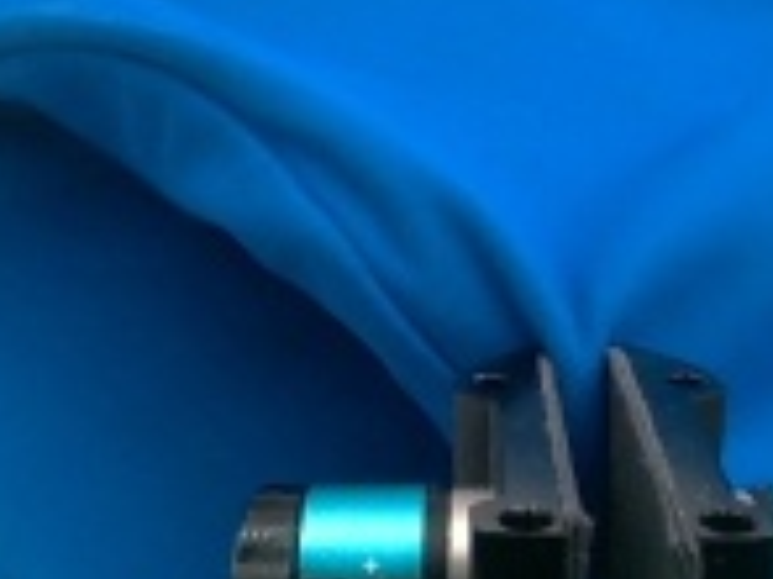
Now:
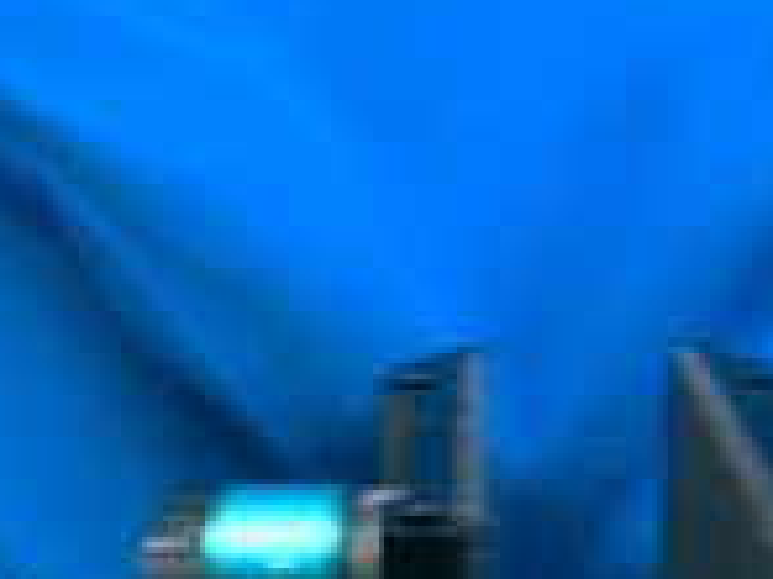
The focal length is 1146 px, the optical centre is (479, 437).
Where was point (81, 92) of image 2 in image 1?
hidden
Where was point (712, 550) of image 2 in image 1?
on the gripper
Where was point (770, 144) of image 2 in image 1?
out of view
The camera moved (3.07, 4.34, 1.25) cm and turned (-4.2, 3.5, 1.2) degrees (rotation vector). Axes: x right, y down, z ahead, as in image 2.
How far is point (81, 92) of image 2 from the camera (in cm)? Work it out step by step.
In image 1: hidden, so can't triangulate
Depth by eye ≈ 13.3 cm
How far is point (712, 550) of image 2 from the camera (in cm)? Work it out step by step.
In image 1: it moves with the camera, so can't triangulate
Depth by eye ≈ 9.2 cm
